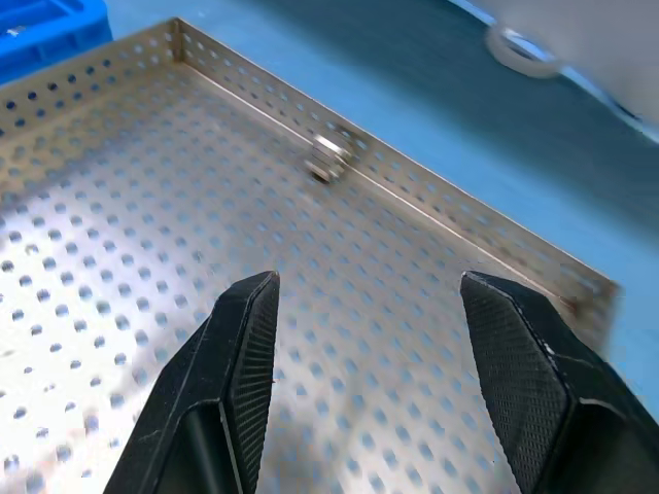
Operator: Between the spot at pixel (x=397, y=376) and the spot at pixel (x=552, y=448), what's the distance?
1: 0.37 m
2: 0.05 m
3: 0.18 m
4: 0.09 m
Robot: 3
Operator: The spot at pixel (x=552, y=448) and the spot at pixel (x=431, y=125): which is further from the camera?
1: the spot at pixel (x=431, y=125)
2: the spot at pixel (x=552, y=448)
Robot: 1
Operator: Estimate the distance from the camera to the spot at pixel (x=388, y=64).
1: 0.82 m
2: 1.67 m
3: 0.20 m
4: 0.40 m
Robot: 4
Operator: Could you estimate how far the spot at pixel (x=136, y=202) is from the camera?
1: 0.26 m
2: 0.38 m
Robot: 1
Operator: Any idea how far the spot at pixel (x=481, y=223) is from the spot at pixel (x=136, y=202)?
1: 0.24 m
2: 0.49 m
Robot: 1
Operator: What's the camera depth reading for the spot at pixel (x=481, y=223)?
1: 0.30 m
2: 0.15 m
Robot: 1
